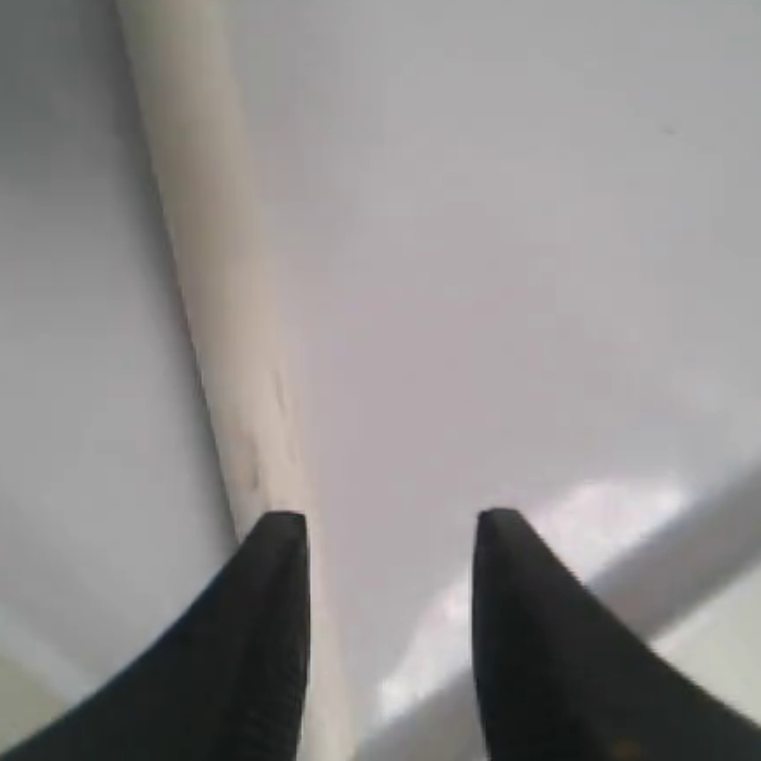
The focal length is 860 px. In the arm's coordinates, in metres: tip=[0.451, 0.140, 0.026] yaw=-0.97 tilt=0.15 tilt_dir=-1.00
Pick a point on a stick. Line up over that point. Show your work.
Stick: at (214, 300)
Where the gripper would land: (354, 436)
Offset right in the picture ≈ -0.024 m
Offset up in the picture ≈ 0.027 m
Picture right, in the arm's axes = (cos(yaw), sin(yaw)) = (cos(-0.97), sin(-0.97)) = (0.565, -0.825)
Picture up, in the arm's axes = (-sin(yaw), cos(yaw)) = (0.825, 0.565)
Move = offset right × picture right + offset up × picture up = -0.024 × (0.565, -0.825) + 0.027 × (0.825, 0.565) = (0.009, 0.035) m
Goal = tip + move = (0.451, 0.140) + (0.009, 0.035) = (0.460, 0.175) m
Distance to move = √(0.009² + 0.035²) = 0.036 m
Lined up to begin with (within 0.02 m)? 0.036 ≥ 0.02, so no
